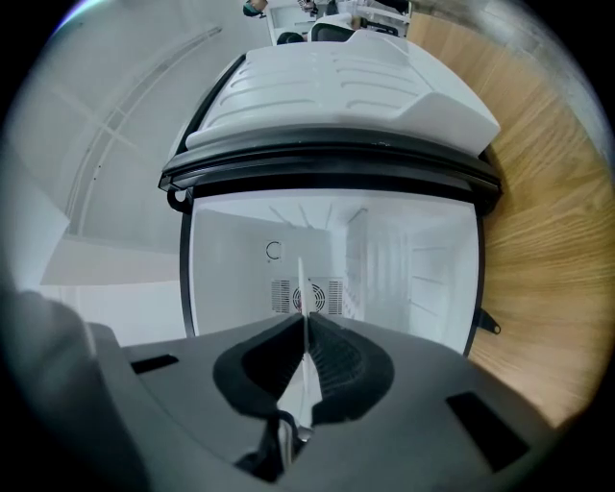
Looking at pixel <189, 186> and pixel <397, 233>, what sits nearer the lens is pixel <189, 186>.
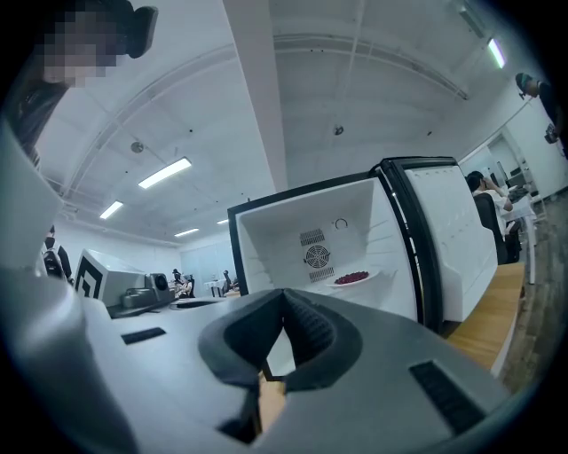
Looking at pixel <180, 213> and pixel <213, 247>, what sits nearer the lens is pixel <180, 213>.
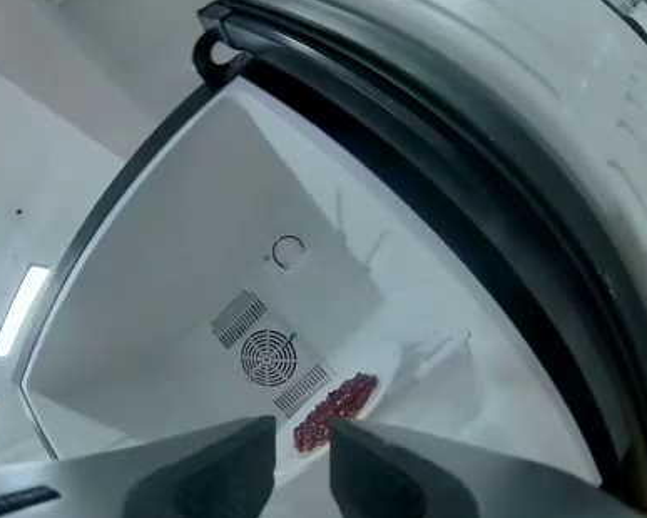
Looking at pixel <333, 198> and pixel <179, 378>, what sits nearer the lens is pixel <333, 198>.
